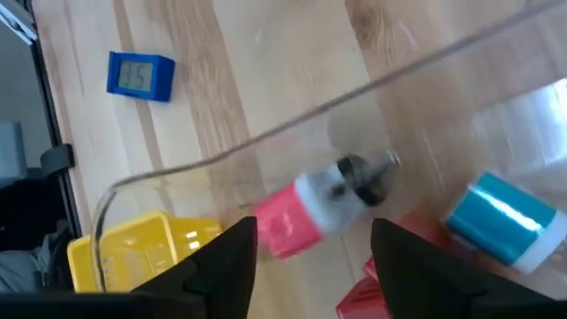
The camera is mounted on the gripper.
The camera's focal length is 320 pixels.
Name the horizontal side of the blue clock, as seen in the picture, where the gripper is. Right.
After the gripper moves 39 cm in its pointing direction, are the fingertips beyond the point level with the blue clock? Yes.
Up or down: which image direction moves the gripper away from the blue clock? Down.
